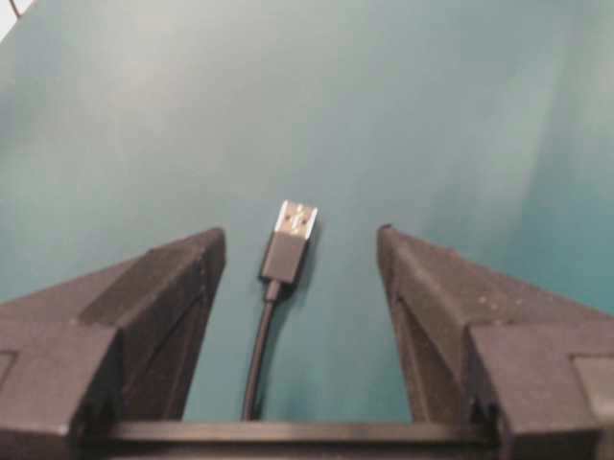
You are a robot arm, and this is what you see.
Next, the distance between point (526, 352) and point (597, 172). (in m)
0.178 meters
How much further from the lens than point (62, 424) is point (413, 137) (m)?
0.168 meters
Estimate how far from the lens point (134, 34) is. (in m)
0.245 meters
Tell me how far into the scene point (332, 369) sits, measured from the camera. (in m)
0.200 meters
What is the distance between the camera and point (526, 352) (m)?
0.078 meters
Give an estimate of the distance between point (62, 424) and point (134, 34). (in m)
0.209 meters
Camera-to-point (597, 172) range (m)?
0.232 meters
